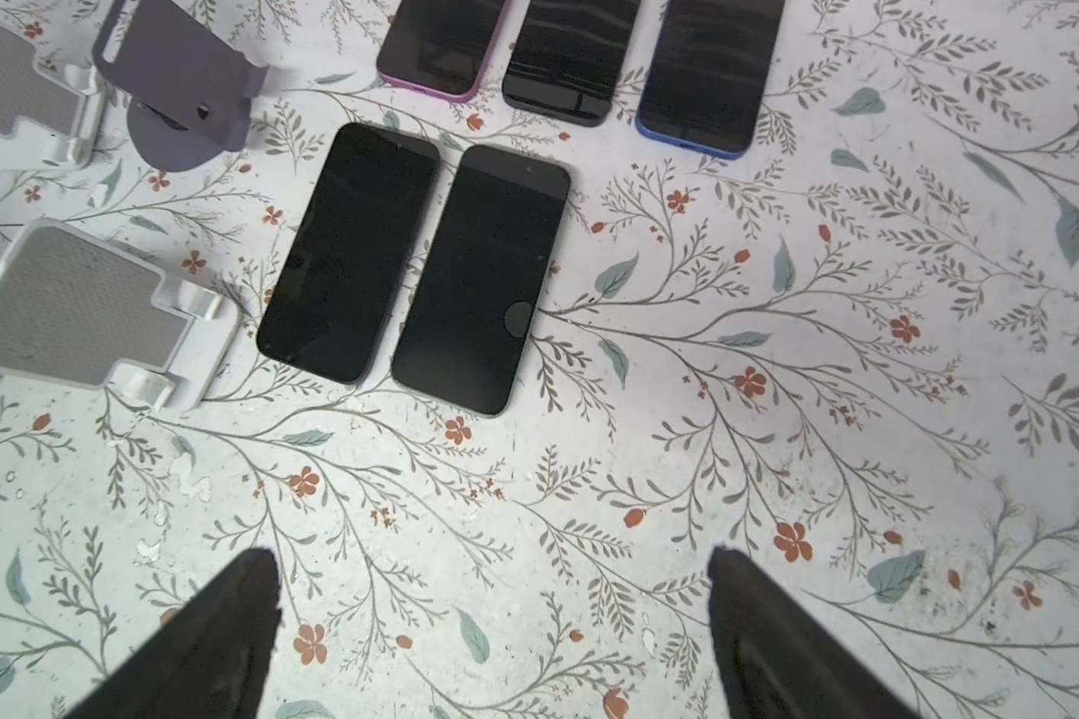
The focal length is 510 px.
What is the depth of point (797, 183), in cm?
30.8
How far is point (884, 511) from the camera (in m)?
0.26
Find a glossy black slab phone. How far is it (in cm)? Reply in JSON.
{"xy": [329, 306], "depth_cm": 29.9}
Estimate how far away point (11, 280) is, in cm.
21.2
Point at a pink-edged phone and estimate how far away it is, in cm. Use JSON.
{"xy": [435, 49], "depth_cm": 33.9}
